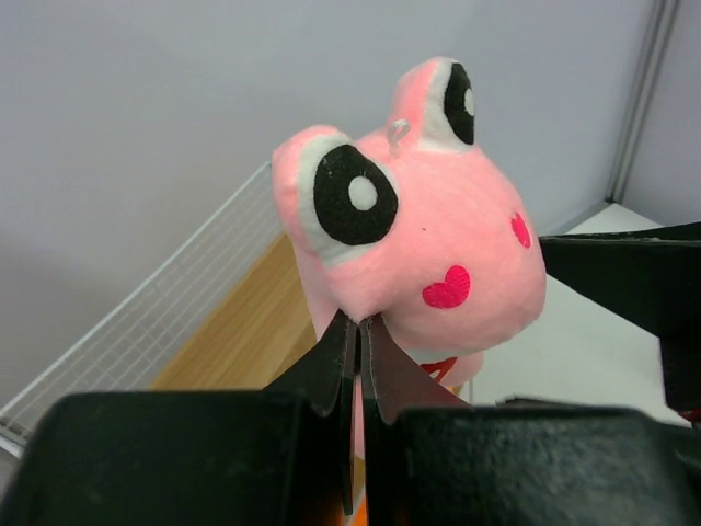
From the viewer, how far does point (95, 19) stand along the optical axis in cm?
38.4

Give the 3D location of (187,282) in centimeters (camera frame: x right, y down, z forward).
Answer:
(-14.1, 1.5, 35.7)

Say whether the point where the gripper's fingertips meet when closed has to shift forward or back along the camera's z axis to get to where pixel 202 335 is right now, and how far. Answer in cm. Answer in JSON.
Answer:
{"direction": "forward", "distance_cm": 21.4}

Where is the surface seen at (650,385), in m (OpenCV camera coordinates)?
(0.465, 0.192, 0.670)

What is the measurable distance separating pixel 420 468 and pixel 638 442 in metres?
0.017

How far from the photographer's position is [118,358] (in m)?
0.315

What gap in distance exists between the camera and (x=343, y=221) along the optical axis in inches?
4.66

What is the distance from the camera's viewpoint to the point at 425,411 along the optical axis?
3.3cm

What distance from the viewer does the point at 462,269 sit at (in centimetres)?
13.9

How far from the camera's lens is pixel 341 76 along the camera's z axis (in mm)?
532

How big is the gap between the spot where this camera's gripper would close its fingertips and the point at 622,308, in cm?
12.6

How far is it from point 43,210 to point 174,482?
20.57 inches

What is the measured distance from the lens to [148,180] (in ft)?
1.574

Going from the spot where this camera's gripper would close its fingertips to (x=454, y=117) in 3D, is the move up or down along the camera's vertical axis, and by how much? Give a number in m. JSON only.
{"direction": "up", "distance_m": 0.068}

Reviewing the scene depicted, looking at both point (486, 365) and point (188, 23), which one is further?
point (486, 365)

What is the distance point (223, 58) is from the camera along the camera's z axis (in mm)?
455

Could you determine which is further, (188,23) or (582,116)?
(582,116)

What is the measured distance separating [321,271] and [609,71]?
34.95 inches

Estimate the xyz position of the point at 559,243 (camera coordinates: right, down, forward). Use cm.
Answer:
(8.5, -0.8, 17.9)

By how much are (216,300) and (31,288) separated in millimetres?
253

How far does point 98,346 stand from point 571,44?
79.0 centimetres

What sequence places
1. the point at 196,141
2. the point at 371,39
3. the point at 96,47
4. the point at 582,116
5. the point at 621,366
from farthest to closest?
the point at 582,116 → the point at 621,366 → the point at 371,39 → the point at 196,141 → the point at 96,47

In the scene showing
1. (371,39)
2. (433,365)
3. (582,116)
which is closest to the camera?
(433,365)

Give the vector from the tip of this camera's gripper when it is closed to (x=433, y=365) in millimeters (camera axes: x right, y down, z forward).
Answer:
(28, 20, 14)

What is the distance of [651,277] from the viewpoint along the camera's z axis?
17.4 centimetres

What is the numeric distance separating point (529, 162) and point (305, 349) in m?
0.651

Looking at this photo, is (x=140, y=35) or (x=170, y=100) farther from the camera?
(x=170, y=100)
